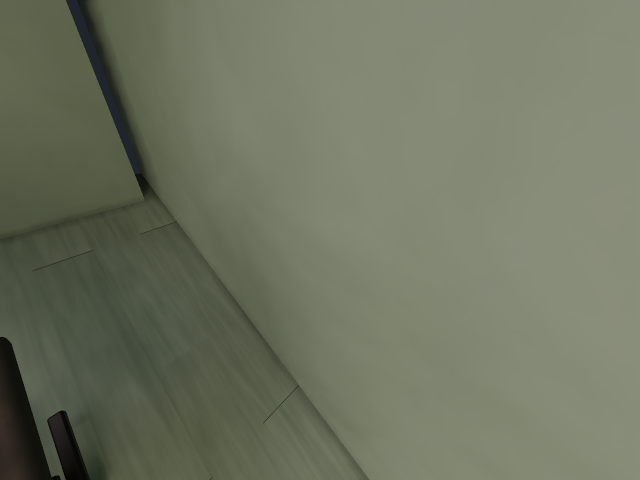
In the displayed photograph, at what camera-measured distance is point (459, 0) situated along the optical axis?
202 mm

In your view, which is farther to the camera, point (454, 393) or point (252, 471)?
point (252, 471)

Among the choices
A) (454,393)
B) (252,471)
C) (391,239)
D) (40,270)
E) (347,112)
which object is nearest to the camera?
(347,112)

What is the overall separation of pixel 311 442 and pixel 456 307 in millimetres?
1001

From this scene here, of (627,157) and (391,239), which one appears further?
(391,239)

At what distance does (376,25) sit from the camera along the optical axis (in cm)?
25.4

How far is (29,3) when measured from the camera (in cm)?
76.3

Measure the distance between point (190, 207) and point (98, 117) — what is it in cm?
58.8

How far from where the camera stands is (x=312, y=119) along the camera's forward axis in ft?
1.214

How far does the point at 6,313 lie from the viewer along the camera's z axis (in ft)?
3.130

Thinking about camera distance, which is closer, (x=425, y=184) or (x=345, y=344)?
(x=425, y=184)

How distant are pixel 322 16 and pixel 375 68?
0.338 ft

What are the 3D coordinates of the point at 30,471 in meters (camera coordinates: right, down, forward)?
(-0.525, 0.419, 0.414)

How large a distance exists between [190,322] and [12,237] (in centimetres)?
99.6

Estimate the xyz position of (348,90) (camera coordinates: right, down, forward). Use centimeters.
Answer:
(3.8, -20.1, 30.8)

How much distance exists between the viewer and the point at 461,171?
256 mm

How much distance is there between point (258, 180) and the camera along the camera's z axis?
1.850 feet

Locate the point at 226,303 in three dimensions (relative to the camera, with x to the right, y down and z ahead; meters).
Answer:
(-0.498, 0.338, 1.219)

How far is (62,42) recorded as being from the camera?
0.860 metres

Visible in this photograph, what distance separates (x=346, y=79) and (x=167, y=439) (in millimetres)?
1255

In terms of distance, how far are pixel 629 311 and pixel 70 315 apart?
5.310ft

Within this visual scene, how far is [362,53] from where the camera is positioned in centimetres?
27.6

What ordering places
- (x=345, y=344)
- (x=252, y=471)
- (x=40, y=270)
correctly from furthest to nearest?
(x=40, y=270) > (x=252, y=471) > (x=345, y=344)
